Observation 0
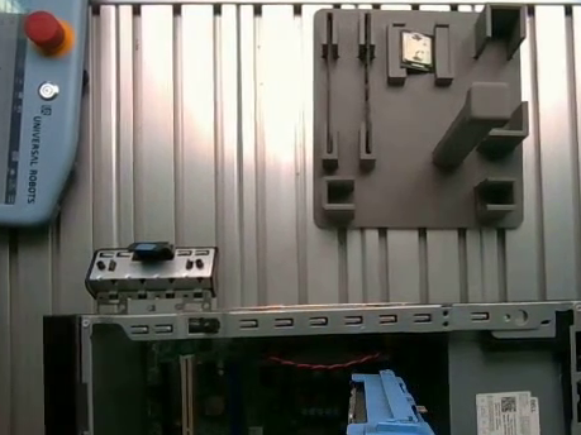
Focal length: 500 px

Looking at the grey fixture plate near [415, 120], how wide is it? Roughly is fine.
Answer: 204 millimeters
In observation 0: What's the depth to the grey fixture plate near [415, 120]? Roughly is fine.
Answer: 494 millimeters
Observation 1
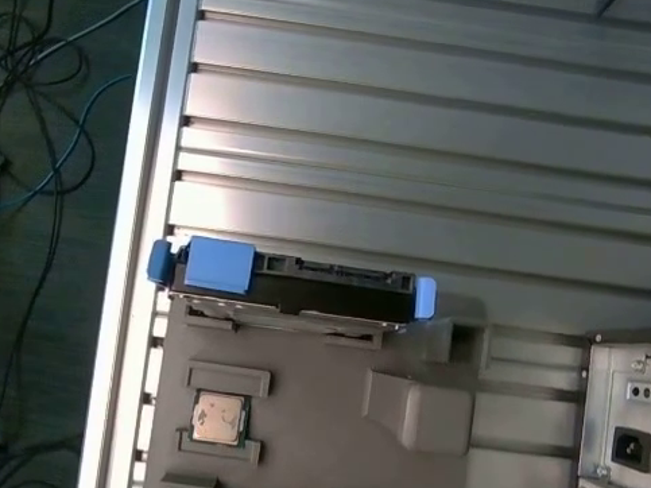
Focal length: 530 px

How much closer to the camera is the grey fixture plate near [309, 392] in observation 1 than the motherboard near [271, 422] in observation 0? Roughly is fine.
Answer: 101 millimeters
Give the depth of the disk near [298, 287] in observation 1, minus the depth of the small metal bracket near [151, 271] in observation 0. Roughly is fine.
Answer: -133 millimeters
